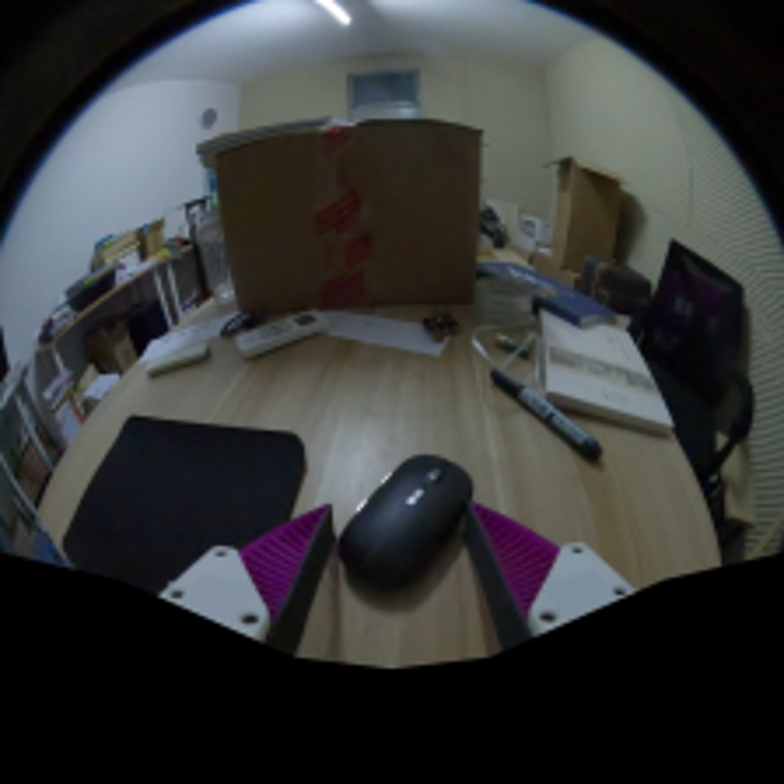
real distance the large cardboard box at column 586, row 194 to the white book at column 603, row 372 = 73in.
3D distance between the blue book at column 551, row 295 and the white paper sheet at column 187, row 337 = 26in.
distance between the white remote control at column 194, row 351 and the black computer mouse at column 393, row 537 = 15in.
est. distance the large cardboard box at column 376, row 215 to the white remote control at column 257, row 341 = 10in.
